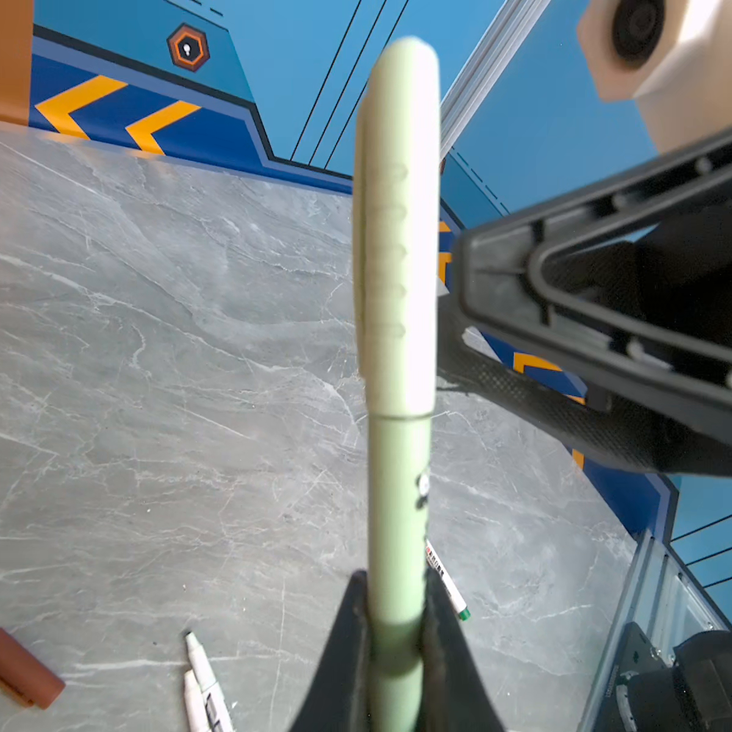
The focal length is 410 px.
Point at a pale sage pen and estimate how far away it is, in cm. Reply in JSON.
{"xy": [396, 507], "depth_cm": 7.3}
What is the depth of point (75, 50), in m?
0.409
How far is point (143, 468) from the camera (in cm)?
28.6
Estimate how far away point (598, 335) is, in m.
0.072
